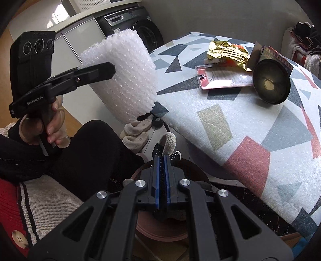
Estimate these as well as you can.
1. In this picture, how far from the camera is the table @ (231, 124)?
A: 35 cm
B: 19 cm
B
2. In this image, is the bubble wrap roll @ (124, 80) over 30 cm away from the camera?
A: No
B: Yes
A
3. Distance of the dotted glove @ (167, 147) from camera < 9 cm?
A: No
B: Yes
A
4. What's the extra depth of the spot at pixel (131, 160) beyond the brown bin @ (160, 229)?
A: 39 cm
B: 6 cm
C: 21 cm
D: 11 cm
C
